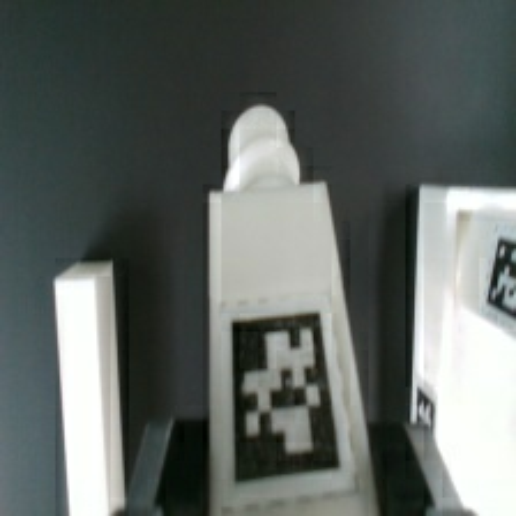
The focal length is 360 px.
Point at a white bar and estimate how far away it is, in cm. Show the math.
Pixel: (86, 381)
Endpoints: (62, 390), (119, 387)
Size in pixels = √((119 − 62)² + (390 − 387)²) = 57 px
Actual size ≈ 3.1 cm
Depth = focal length × actual size / size in pixels = 360 × 3.1 / 57 = 19.6 cm
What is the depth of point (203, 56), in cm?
21.7
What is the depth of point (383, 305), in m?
0.236
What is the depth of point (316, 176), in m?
0.227
